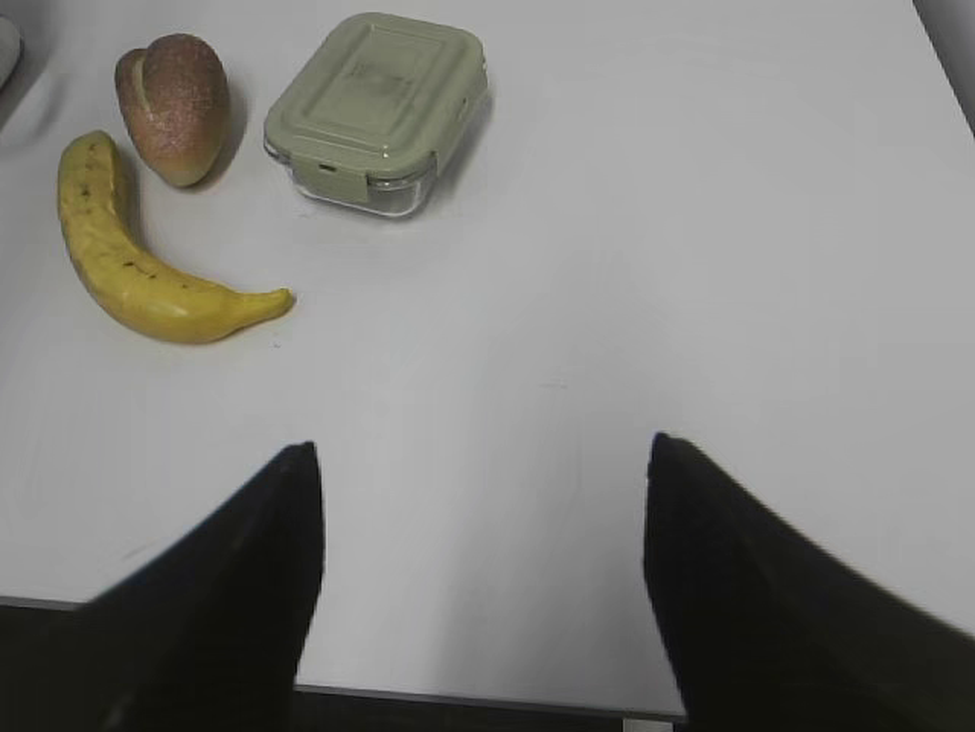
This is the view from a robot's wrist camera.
- Horizontal alignment with the banana at (x=128, y=260) requires moving which way, left or right?
Options: left | right
- left
- The lunch box at (x=378, y=107): offset from the fingertips, in the hand frame?
Options: right by 5.4 centimeters, up by 1.5 centimeters and forward by 35.0 centimeters | left by 5.4 centimeters, up by 1.5 centimeters and forward by 35.0 centimeters
- left by 5.4 centimeters, up by 1.5 centimeters and forward by 35.0 centimeters
- what's the side-to-side gap from the fingers to the bread at (x=177, y=104)
Options: left by 17.3 centimeters | right by 17.3 centimeters
- left by 17.3 centimeters
- If we only count the gripper's forward direction, how far is the banana at (x=128, y=260) from the fingertips?
Options: 12.8 centimeters | 5.9 centimeters | 60.4 centimeters | 27.8 centimeters
- 27.8 centimeters
- Quick one: in the hand's frame, is the bread at (x=177, y=104) up or down from the tool line, and how far?
- Up by 1.5 centimeters.
